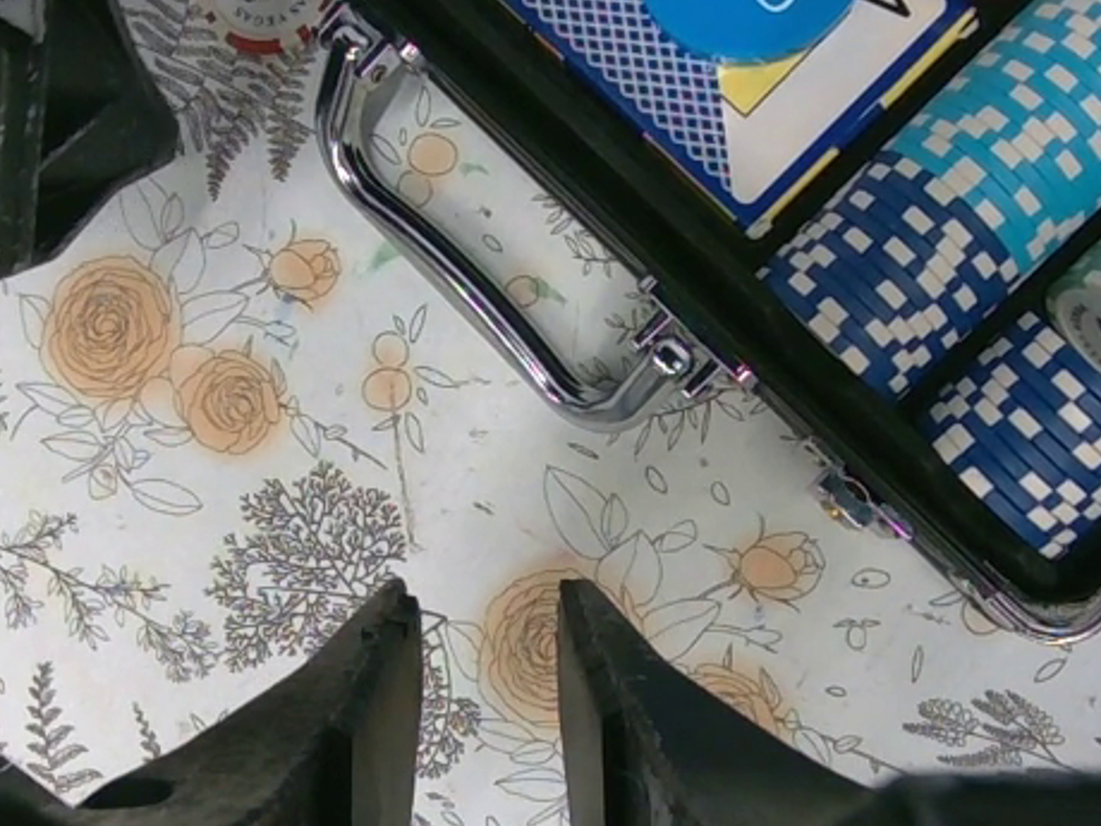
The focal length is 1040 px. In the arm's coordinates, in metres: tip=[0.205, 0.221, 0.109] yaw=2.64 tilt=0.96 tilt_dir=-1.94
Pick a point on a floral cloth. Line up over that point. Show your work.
Floral cloth: pixel (84, 475)
Where the gripper would land: (577, 580)
Error right in the image ≈ -0.132 m
Error up in the image ≈ 0.029 m
Image right, in the arm's axes = (cos(yaw), sin(yaw)) = (cos(2.64), sin(2.64)) = (-0.877, 0.481)
Image up, in the arm's axes = (-sin(yaw), cos(yaw)) = (-0.481, -0.877)
Move = error right × image right + error up × image up = -0.132 × (-0.877, 0.481) + 0.029 × (-0.481, -0.877) = (0.102, -0.089) m
New position = tip + move = (0.205, 0.221) + (0.102, -0.089) = (0.307, 0.132) m
Length of the move = √(0.102² + (-0.089)²) = 0.135 m
Lined up already (within 0.02 m)? 0.135 ≥ 0.02, so no
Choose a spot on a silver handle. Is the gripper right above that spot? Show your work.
Silver handle: pixel (367, 63)
Where the gripper would land: (577, 580)
Error right in the image ≈ -0.042 m
Error up in the image ≈ 0.118 m
Image right, in the arm's axes = (cos(yaw), sin(yaw)) = (cos(2.64), sin(2.64)) = (-0.877, 0.481)
Image up, in the arm's axes = (-sin(yaw), cos(yaw)) = (-0.481, -0.877)
Move = error right × image right + error up × image up = -0.042 × (-0.877, 0.481) + 0.118 × (-0.481, -0.877) = (-0.020, -0.124) m
New position = tip + move = (0.205, 0.221) + (-0.020, -0.124) = (0.185, 0.097) m
Length of the move = √((-0.020)² + (-0.124)²) = 0.126 m
Lined up (within 0.02 m)? 0.126 ≥ 0.02, so no
